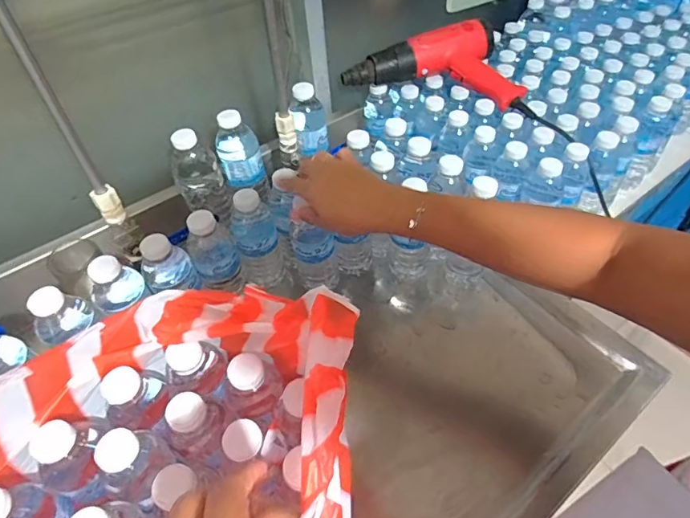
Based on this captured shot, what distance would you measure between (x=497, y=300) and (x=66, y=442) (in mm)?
516

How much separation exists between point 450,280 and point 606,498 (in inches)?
15.47

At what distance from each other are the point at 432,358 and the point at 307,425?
32.5 centimetres

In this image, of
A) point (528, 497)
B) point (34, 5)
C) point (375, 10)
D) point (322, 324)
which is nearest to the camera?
point (322, 324)

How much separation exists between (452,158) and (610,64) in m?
0.455

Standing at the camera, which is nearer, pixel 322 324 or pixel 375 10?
pixel 322 324

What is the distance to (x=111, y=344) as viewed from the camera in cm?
42.0

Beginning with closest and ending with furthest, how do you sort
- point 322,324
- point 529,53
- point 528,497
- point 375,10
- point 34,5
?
point 322,324
point 528,497
point 34,5
point 529,53
point 375,10

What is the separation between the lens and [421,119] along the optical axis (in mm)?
808

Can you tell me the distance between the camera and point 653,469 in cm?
27.2

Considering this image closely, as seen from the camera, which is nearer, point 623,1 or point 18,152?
point 18,152

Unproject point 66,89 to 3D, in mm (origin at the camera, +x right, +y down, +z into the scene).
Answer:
(-457, -280, 749)

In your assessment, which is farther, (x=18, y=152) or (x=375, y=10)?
(x=375, y=10)

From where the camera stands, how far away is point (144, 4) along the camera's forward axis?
774mm

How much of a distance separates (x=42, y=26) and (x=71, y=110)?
0.128 m

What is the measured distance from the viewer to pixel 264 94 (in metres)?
0.746

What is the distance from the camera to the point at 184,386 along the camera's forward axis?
524 mm

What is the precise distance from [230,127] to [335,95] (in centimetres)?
24.4

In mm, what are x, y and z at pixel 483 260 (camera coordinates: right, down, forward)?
(136, 0, 445)

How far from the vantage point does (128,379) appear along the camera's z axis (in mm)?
427

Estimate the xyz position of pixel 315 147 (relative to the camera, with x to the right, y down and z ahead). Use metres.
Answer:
(-0.045, -0.176, 0.706)

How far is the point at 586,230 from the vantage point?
39.0 cm

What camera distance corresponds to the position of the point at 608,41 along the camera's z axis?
846 millimetres
